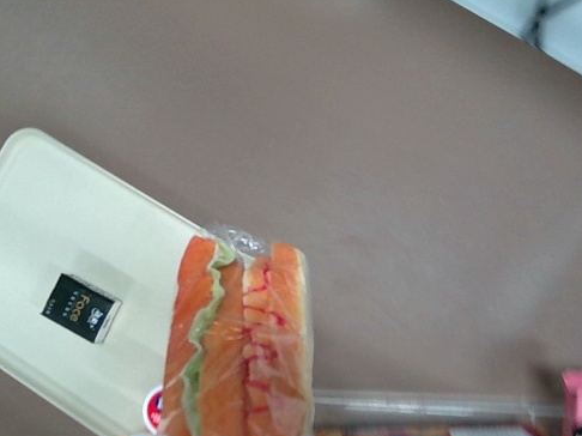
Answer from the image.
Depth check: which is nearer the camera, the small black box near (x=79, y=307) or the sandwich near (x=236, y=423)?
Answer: Between the sandwich near (x=236, y=423) and the small black box near (x=79, y=307), the nearer to the camera turns out to be the sandwich.
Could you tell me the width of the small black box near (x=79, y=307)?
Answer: The span of the small black box near (x=79, y=307) from edge to edge is 74 millimetres.
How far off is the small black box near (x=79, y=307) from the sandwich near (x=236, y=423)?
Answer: Measured in 3D, the distance from the sandwich near (x=236, y=423) to the small black box near (x=79, y=307) is 455 millimetres.
